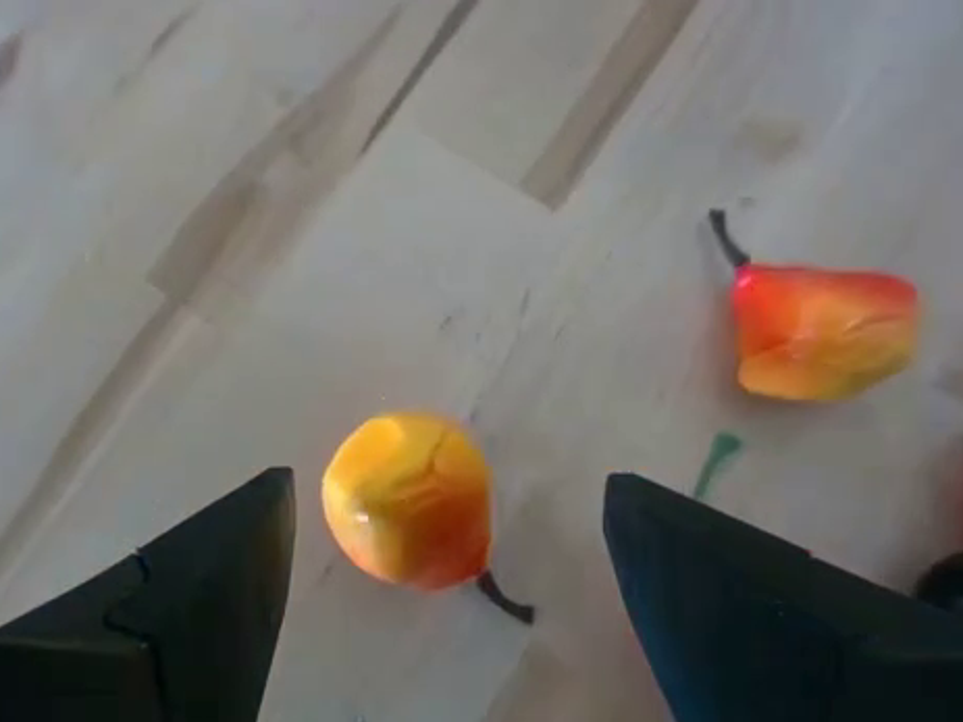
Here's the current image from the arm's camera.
Can you tell whether the orange-yellow fruit at (x=410, y=500) is broader than 0.01m? Write 1 for yes and 0 for no. 1
Between the orange-red fruit at (x=820, y=329) and the orange-yellow fruit at (x=410, y=500), how far is it? (in metres) No need to be exact. ~0.08m.
